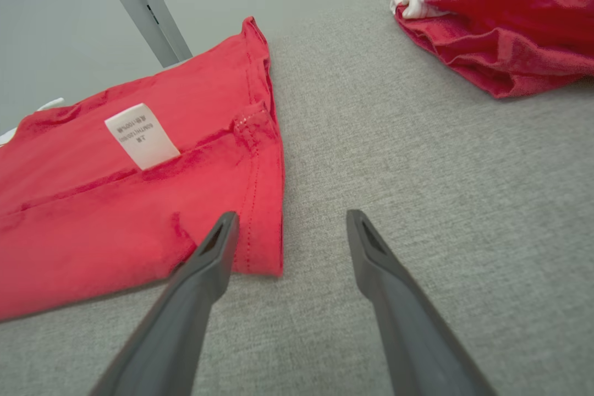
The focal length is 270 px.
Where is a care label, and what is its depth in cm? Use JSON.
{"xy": [135, 127], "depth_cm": 14.2}
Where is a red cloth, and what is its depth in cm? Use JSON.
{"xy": [69, 227], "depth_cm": 16.5}
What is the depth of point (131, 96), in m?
0.262
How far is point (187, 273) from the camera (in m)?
0.077
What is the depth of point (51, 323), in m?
0.134
